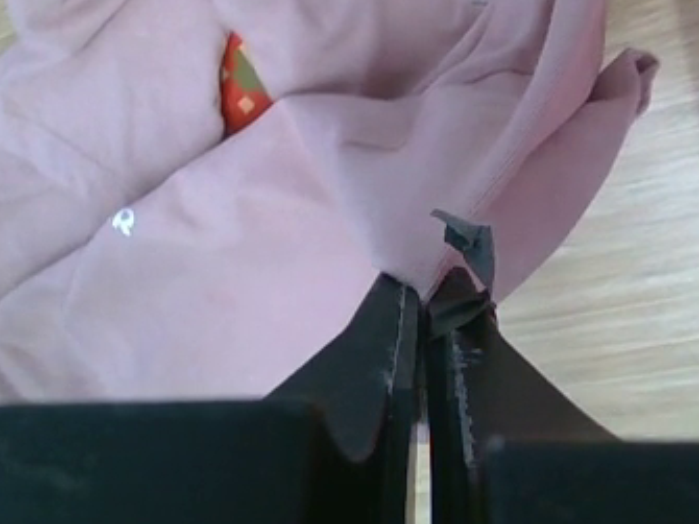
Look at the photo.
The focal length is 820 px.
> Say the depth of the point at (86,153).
442 mm
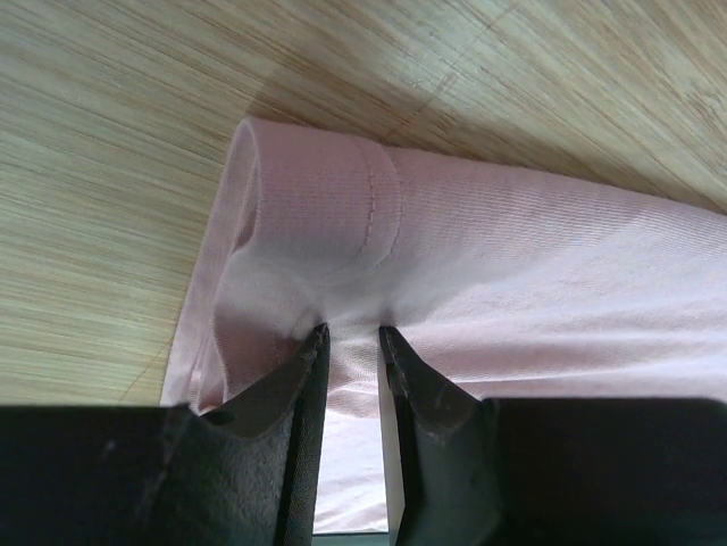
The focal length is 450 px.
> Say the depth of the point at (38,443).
32 mm
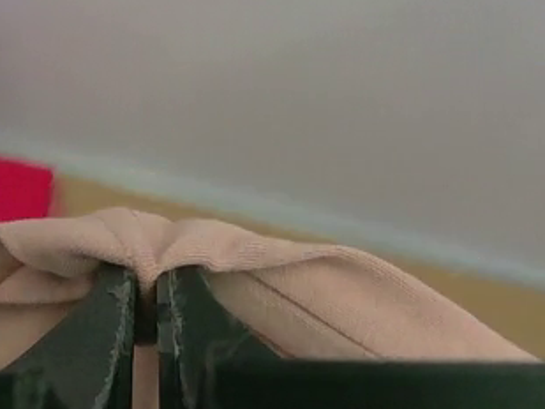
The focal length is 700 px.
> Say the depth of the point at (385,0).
705 mm
